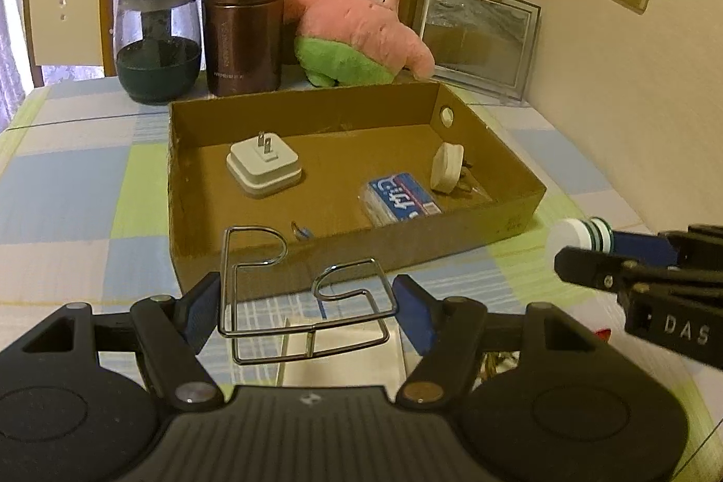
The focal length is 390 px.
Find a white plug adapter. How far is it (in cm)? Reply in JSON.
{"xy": [264, 164], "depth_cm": 37.4}
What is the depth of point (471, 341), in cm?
7.6
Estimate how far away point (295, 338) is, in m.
0.265
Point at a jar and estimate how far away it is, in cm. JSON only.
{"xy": [157, 18], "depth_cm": 43.6}
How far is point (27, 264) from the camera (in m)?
0.282
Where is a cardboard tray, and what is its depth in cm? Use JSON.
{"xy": [351, 136], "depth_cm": 46.9}
